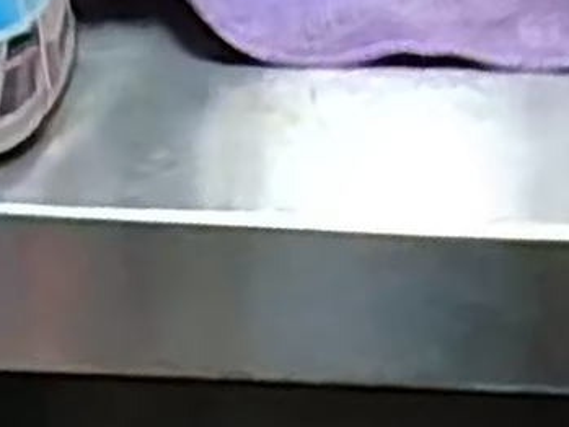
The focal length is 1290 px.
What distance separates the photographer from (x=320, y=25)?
1.060 feet

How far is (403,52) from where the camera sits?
314 millimetres

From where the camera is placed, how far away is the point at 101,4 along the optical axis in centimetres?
33.8

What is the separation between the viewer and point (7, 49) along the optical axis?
25.7 centimetres

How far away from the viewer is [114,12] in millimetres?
338

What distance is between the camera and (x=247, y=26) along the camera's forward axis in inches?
12.70

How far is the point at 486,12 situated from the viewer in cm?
33.8
